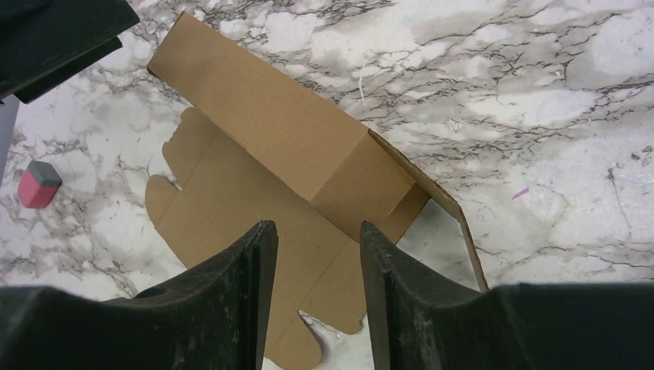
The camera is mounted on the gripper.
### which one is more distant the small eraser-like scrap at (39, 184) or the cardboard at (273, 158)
the small eraser-like scrap

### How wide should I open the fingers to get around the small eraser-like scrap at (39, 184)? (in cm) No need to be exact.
4 centimetres

